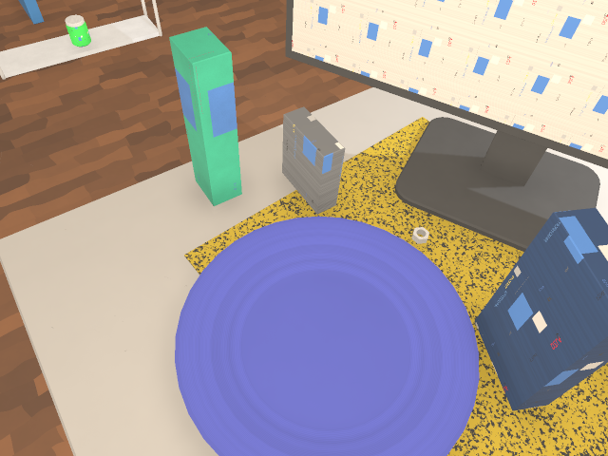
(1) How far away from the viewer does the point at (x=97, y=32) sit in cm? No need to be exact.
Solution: The depth of the point at (x=97, y=32) is 198 centimetres.
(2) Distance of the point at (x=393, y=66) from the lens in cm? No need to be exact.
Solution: The distance between the lens and the point at (x=393, y=66) is 53 centimetres.
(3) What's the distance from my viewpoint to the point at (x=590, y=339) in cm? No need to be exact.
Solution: Relative to the camera, the point at (x=590, y=339) sits at a depth of 31 centimetres.
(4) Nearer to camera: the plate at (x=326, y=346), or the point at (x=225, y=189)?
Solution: Out of the plate at (x=326, y=346) and the point at (x=225, y=189), closest to the camera is the plate at (x=326, y=346).
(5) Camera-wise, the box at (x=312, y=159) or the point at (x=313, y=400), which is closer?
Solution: In the comparison between the box at (x=312, y=159) and the point at (x=313, y=400), the closer to the camera is the point at (x=313, y=400).
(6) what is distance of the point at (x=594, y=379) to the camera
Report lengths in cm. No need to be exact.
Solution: From the look of it, the point at (x=594, y=379) is 44 centimetres from the camera.
